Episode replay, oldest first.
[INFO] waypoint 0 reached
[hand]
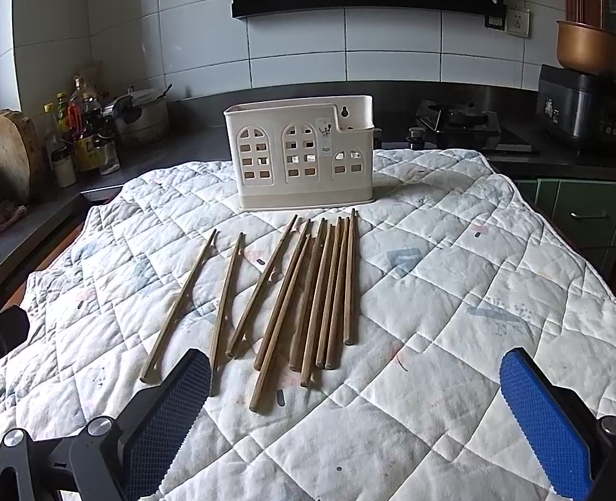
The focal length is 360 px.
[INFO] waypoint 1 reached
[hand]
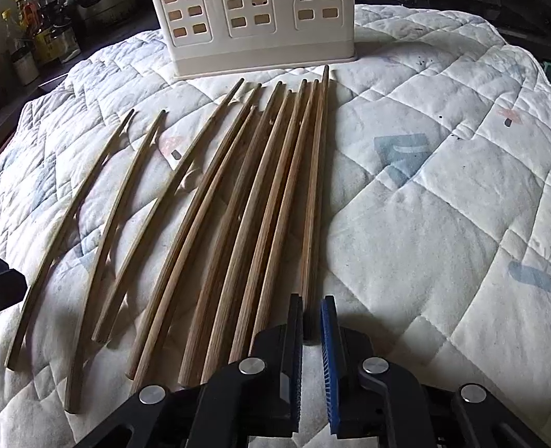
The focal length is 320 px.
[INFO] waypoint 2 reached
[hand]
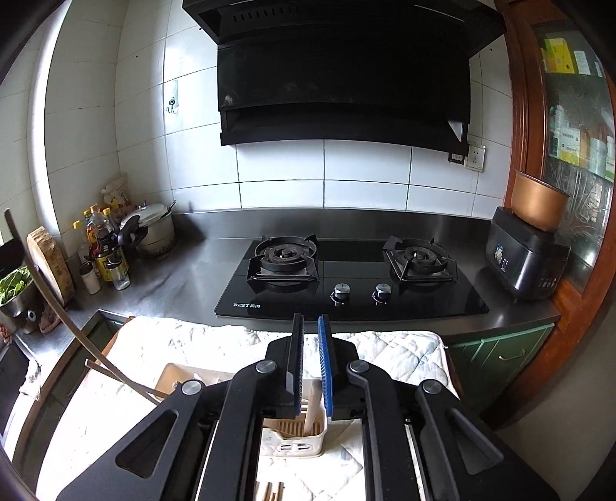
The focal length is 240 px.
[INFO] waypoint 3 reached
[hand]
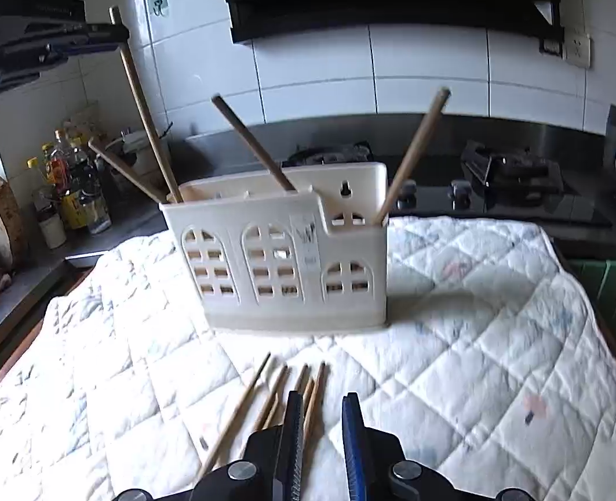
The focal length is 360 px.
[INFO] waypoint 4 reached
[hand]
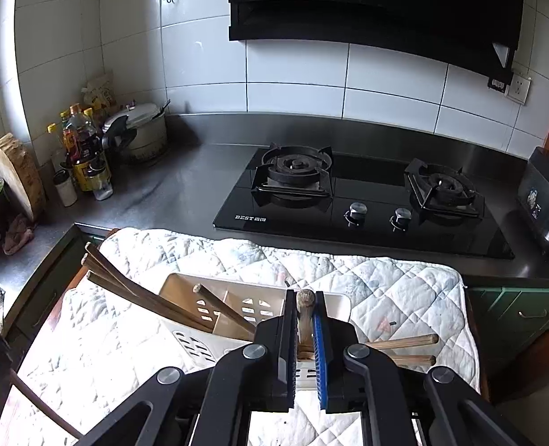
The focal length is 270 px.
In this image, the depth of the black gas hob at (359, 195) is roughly 69cm.
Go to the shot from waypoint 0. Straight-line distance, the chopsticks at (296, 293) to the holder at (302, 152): 20cm.
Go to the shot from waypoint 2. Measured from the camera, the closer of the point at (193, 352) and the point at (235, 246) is the point at (193, 352).
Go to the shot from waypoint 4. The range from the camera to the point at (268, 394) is 6cm.
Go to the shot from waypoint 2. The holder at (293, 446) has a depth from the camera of 22cm.
